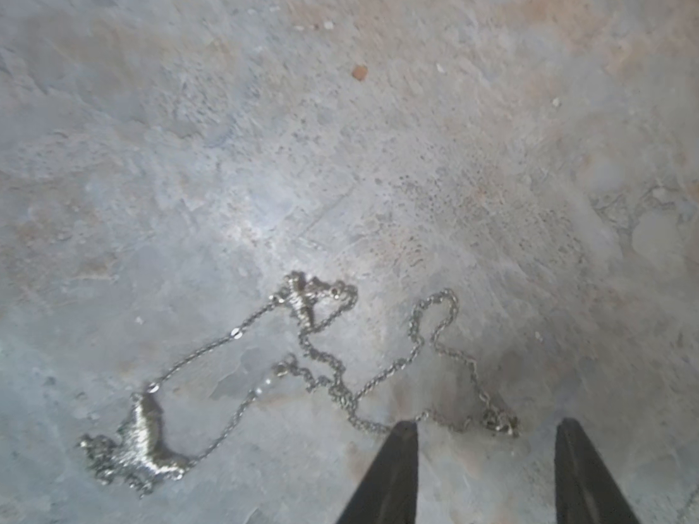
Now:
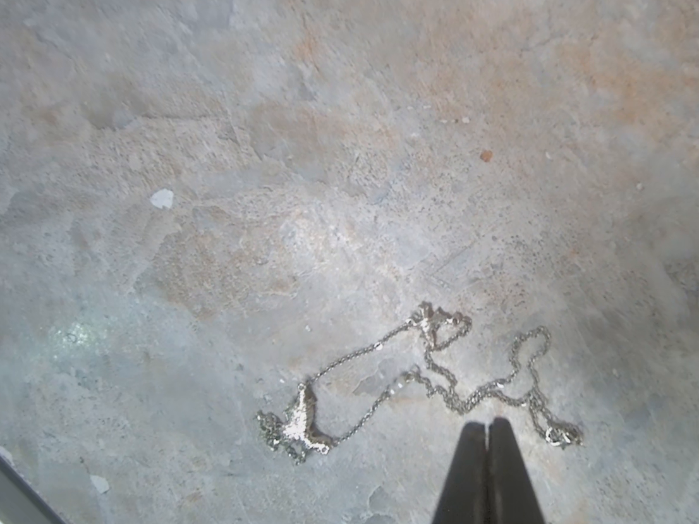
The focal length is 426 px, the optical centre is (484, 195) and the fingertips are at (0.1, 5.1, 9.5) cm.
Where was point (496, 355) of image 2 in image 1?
[392, 329]
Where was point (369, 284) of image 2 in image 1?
[218, 255]
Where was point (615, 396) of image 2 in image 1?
[539, 364]
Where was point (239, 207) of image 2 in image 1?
[22, 163]
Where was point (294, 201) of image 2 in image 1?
[102, 150]
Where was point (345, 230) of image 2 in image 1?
[177, 185]
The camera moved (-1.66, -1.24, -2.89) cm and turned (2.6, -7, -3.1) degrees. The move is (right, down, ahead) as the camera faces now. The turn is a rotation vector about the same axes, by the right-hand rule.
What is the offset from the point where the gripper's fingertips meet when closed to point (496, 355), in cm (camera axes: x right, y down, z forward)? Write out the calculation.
Same point in image 1: (392, 329)
Lens distortion: small
Without the rotation = (392, 329) rotated by (-2.6, 7, 3.1) degrees = (437, 344)
Disparity in x = 437 - 496 = -59 px
Pixels from centre = 437 - 484 = -47 px
Depth = (focal length * move right - pixels from centre * move ahead) / disparity = (426 * (-1.66) - (-47) * (-2.89)) / (-59) = (-707.16 - 135.83) / (-59) = -842.99 / (-59) = 14.3 cm
Right of the camera ~ 0.4 cm
Down from the camera ~ 5.0 cm
From the fingertips = (right, down, depth) - fingertips = (0.4, 5.0, 14.3) - (0.1, 5.1, 9.5) = (0.3, -0.1, 4.8) cm
If I closed now, would that point be between the fingertips? no
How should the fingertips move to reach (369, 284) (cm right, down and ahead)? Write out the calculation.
Same point in image 1: (218, 255)
Lens distortion: small
Without the rotation = (218, 255) rotated by (-2.6, 7, 3.1) degrees = (281, 258)
Disparity in x = 281 - 369 = -88 px
Pixels from centre = 281 - 484 = -203 px
Depth = (focal length * move right - pixels from centre * move ahead) / disparity = (426 * (-1.66) - (-203) * (-2.89)) / (-88) = (-707.16 - 586.67) / (-88) = -1293.83 / (-88) = 14.7 cm
Right of the camera ~ -4.0 cm
Down from the camera ~ 2.9 cm
From the fingertips = (right, down, depth) - fingertips = (-4.0, 2.9, 14.7) - (0.1, 5.1, 9.5) = (-4.1, -2.2, 5.2) cm
If I closed now, would that point be between the fingertips? no
